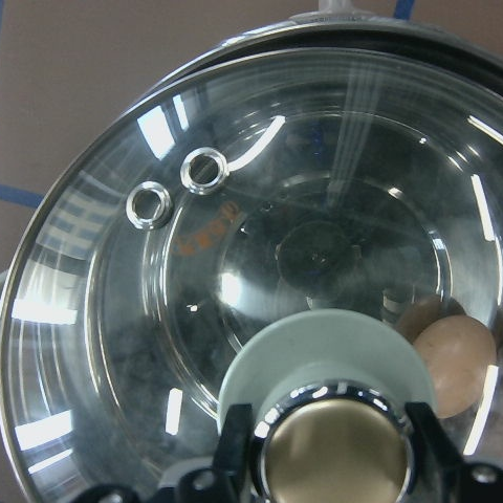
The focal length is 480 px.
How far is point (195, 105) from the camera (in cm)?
17.5
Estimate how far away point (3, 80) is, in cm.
30.1
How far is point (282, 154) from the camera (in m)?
0.229
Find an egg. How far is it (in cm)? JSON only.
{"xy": [456, 346], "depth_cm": 25.3}
